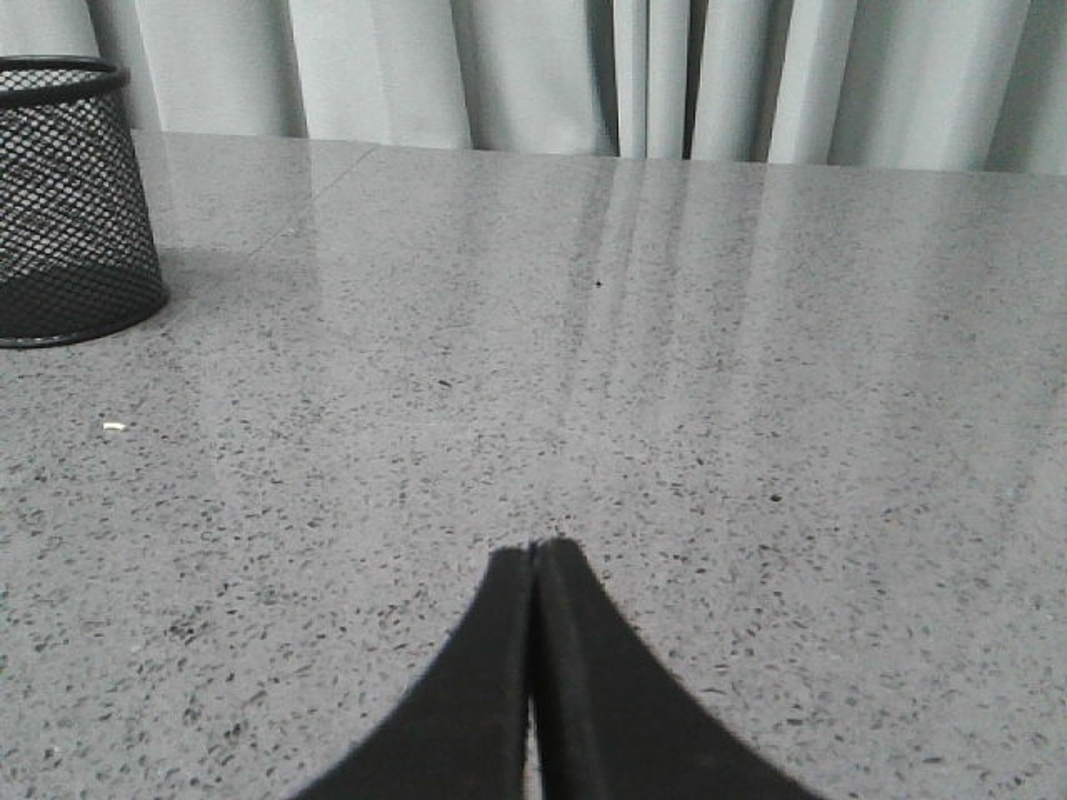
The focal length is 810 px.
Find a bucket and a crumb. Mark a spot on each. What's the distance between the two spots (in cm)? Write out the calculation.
Bucket: pixel (67, 200), depth: about 30.8 cm
Crumb: pixel (114, 425), depth: about 27.8 cm
Difference in the image plane: about 8.9 cm
Depth difference = 30.8 - 27.8 = 3.0 cm
Total distance = sqrt(difference in the image plane^2 + depth difference^2) = sqrt(8.9^2 + 3.0^2) = 9.4 cm
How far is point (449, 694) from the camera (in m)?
0.076
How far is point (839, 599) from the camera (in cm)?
21.5
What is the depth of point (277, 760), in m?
0.170
